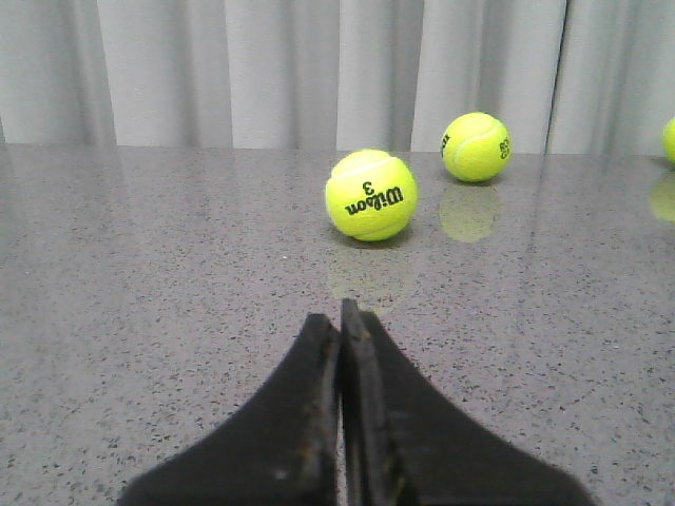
**Figure out the depth difference between the spot at (643, 354) and the closer spot at (291, 408)
Answer in m.**
0.194 meters.

**Figure out the depth difference between the spot at (454, 81) and the closer spot at (345, 389)
Answer in m.**
0.518 meters.

**Figure out the depth difference between the spot at (614, 319) and the closer spot at (628, 411)
Answer in m.**
0.069 meters.

**Does the spot at (366, 419) fall at a range of less than 0.17 meters from the camera?**
Yes.

